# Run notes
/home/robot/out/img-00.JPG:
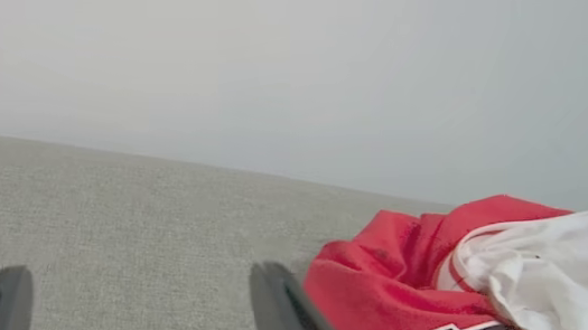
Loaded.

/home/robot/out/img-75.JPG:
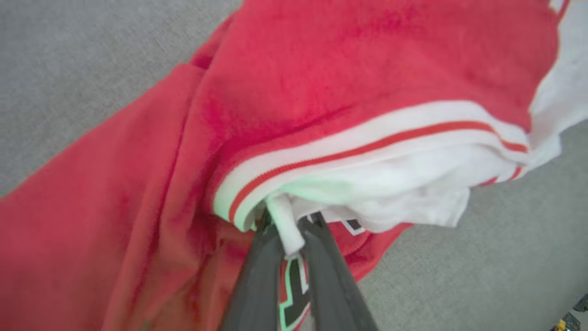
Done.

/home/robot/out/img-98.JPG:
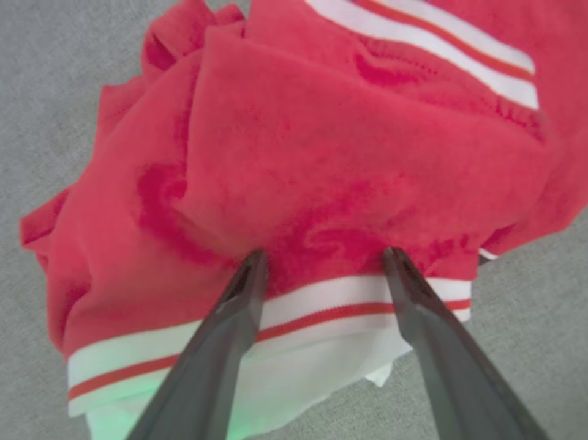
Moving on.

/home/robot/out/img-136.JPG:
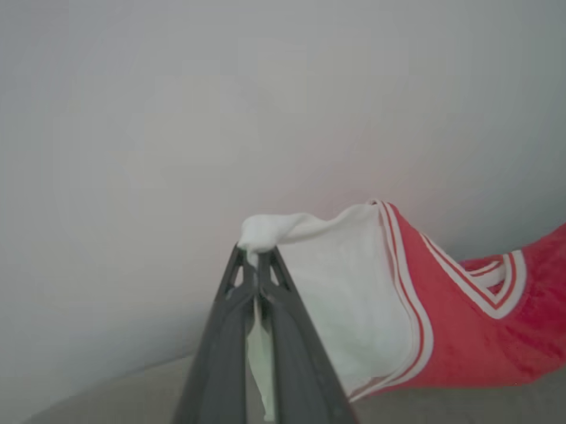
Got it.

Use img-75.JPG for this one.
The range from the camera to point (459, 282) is 14.6 cm.
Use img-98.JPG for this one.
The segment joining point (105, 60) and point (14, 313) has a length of 13.7 cm.
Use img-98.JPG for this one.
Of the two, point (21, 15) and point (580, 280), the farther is point (21, 15).
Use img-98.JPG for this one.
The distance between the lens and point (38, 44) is 15.0 cm.
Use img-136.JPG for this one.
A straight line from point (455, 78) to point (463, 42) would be 3.2 cm long.
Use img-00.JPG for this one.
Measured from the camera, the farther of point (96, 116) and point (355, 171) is point (355, 171).
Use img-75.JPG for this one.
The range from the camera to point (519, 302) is 15.3 cm.
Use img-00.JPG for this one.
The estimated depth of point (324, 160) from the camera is 65.3 cm.
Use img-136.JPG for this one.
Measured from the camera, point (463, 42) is 26.7 cm away.
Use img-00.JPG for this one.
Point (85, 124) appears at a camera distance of 57.4 cm.
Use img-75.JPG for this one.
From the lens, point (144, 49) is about 12.3 cm away.
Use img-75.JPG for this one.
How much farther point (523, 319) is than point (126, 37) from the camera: 3.2 cm.
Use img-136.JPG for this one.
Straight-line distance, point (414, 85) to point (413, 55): 2.6 cm.
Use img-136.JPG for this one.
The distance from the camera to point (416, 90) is 28.2 cm.
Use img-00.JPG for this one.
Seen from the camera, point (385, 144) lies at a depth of 65.9 cm.
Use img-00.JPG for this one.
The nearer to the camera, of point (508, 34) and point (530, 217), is point (530, 217).
